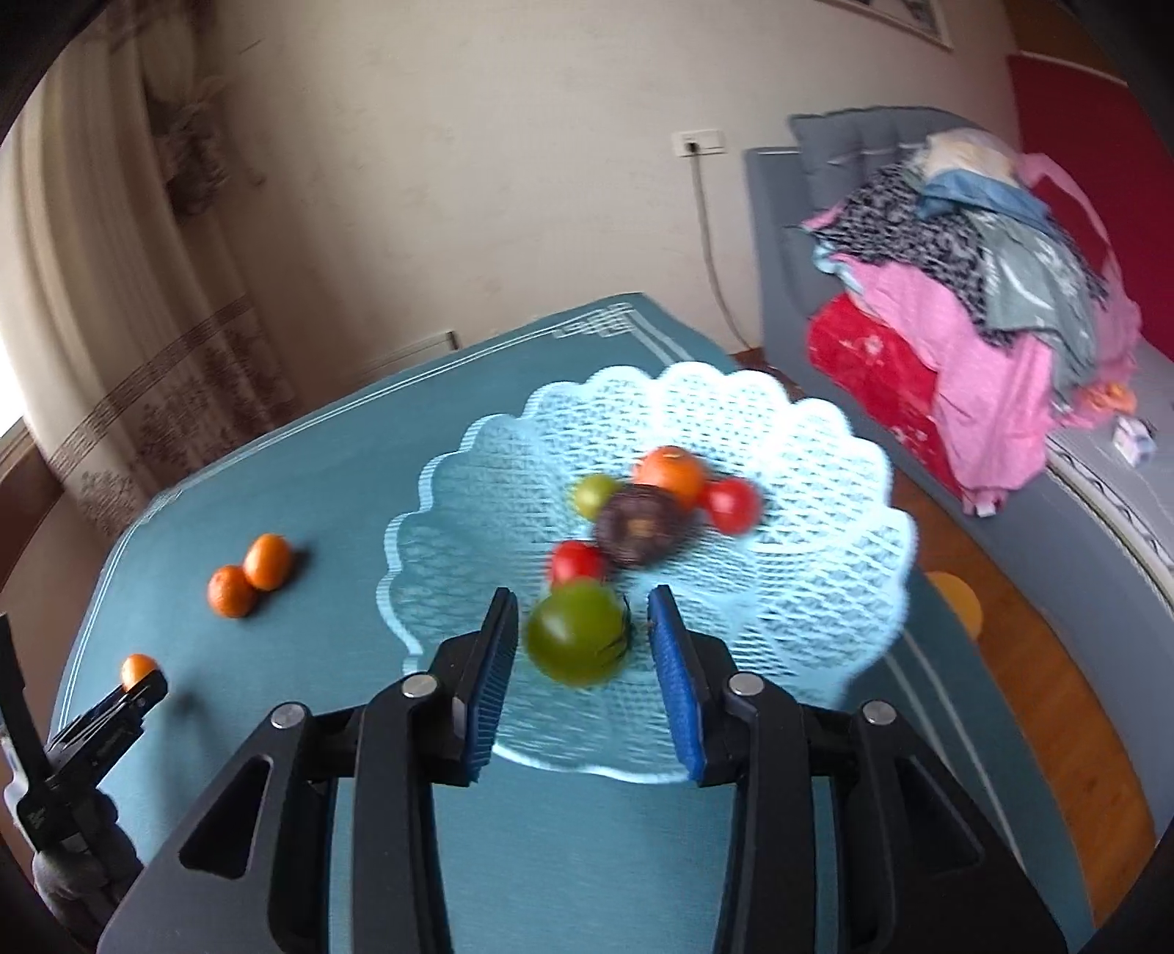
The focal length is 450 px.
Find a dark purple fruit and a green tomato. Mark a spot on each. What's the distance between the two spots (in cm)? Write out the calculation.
Dark purple fruit: at (642, 521), depth ≈ 20.1 cm
Green tomato: at (577, 634), depth ≈ 10.9 cm
Offset in the image plane ≈ 3.5 cm
Depth offset = 20.1 - 10.9 = 9.2 cm
Total distance = √(offset in the image plane² + depth offset²) = √(3.5² + 9.2²) = 9.8 cm
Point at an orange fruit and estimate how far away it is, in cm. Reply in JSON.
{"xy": [266, 564], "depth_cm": 25.1}
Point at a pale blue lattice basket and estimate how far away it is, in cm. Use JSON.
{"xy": [805, 597], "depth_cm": 17.1}
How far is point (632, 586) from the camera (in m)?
0.207
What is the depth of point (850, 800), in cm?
5.1
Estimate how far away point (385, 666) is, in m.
0.207
